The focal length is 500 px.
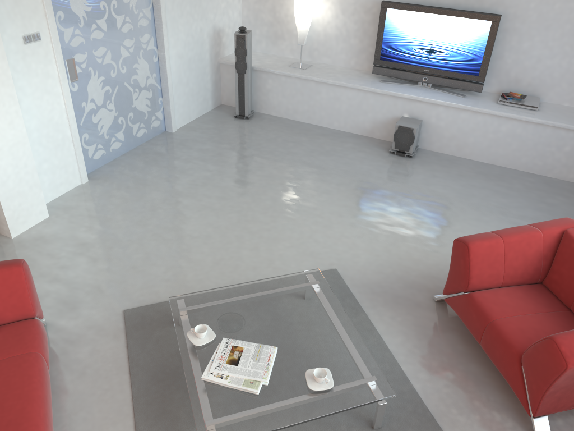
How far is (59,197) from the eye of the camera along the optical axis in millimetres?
4910

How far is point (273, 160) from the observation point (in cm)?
576

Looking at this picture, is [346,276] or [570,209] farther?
[570,209]

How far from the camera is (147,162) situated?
18.4 feet

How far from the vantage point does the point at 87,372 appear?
3176 mm

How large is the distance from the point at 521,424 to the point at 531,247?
1159mm

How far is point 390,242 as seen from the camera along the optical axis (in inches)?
177

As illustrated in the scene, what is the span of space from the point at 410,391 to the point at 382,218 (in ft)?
6.57

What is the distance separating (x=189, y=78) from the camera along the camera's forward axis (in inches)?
250

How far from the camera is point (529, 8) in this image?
18.0ft

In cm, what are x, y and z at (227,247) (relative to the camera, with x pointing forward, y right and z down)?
(433, -52, 28)

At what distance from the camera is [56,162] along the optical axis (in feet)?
15.7

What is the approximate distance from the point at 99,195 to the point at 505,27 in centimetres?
484

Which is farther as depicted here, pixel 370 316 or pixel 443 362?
pixel 370 316

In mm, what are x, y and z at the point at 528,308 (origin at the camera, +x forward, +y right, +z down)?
(3257, 1581, 612)

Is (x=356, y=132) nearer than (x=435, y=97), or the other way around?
(x=435, y=97)

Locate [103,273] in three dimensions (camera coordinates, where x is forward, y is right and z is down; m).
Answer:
(3.99, -1.47, 0.46)

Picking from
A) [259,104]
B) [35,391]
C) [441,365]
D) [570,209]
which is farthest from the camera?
[259,104]

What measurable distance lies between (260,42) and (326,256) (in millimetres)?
4089

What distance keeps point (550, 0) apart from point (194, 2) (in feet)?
13.2

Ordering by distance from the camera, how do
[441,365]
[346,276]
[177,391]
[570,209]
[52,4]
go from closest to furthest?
[177,391]
[441,365]
[346,276]
[52,4]
[570,209]

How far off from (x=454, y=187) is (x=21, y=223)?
428cm

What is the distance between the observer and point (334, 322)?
3.22 metres
